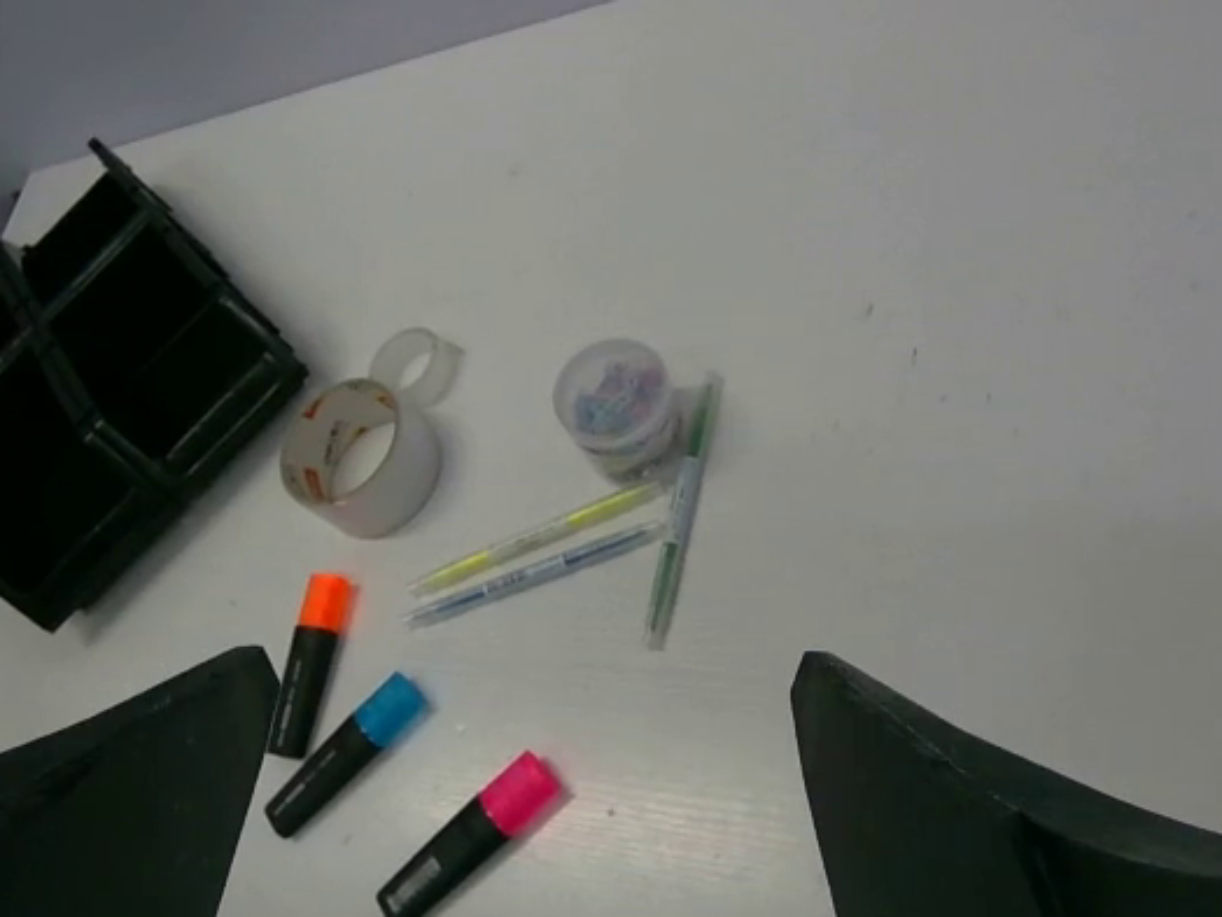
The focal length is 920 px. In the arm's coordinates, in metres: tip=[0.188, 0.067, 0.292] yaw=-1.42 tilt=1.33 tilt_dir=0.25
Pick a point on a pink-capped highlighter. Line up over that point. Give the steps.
Pink-capped highlighter: at (525, 787)
Going straight down, the gripper lands at: (827, 862)
Gap right in the picture ≈ -0.131 m
Gap up in the picture ≈ 0.038 m
Picture right, in the arm's axes = (cos(yaw), sin(yaw)) = (cos(-1.42), sin(-1.42)) = (0.150, -0.989)
Picture up, in the arm's axes = (-sin(yaw), cos(yaw)) = (0.989, 0.150)
Move = gap right * picture right + gap up * picture up = -0.131 * (0.150, -0.989) + 0.038 * (0.989, 0.150) = (0.018, 0.135) m
Target = tip + move = (0.188, 0.067) + (0.018, 0.135) = (0.206, 0.202) m
Length of the move = sqrt(0.018^2 + 0.135^2) = 0.136 m
Lined up before the move (within 0.02 m)? 0.136 >= 0.02, so no
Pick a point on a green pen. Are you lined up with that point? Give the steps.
Green pen: at (686, 495)
Going straight down, the gripper lands at: (827, 862)
Gap right in the picture ≈ -0.048 m
Gap up in the picture ≈ 0.179 m
Picture right, in the arm's axes = (cos(yaw), sin(yaw)) = (cos(-1.42), sin(-1.42)) = (0.150, -0.989)
Picture up, in the arm's axes = (-sin(yaw), cos(yaw)) = (0.989, 0.150)
Move = gap right * picture right + gap up * picture up = -0.048 * (0.150, -0.989) + 0.179 * (0.989, 0.150) = (0.170, 0.074) m
Target = tip + move = (0.188, 0.067) + (0.170, 0.074) = (0.358, 0.141) m
Length of the move = sqrt(0.170^2 + 0.074^2) = 0.185 m
Lined up (within 0.02 m)? 0.185 >= 0.02, so no
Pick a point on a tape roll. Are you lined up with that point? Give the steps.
Tape roll: at (364, 407)
Going straight down, the gripper lands at: (827, 862)
Gap right in the picture ≈ -0.239 m
Gap up in the picture ≈ 0.273 m
Picture right, in the arm's axes = (cos(yaw), sin(yaw)) = (cos(-1.42), sin(-1.42)) = (0.150, -0.989)
Picture up, in the arm's axes = (-sin(yaw), cos(yaw)) = (0.989, 0.150)
Move = gap right * picture right + gap up * picture up = -0.239 * (0.150, -0.989) + 0.273 * (0.989, 0.150) = (0.234, 0.277) m
Target = tip + move = (0.188, 0.067) + (0.234, 0.277) = (0.422, 0.344) m
Length of the move = sqrt(0.234^2 + 0.277^2) = 0.363 m
Lined up (within 0.02 m)? 0.363 >= 0.02, so no
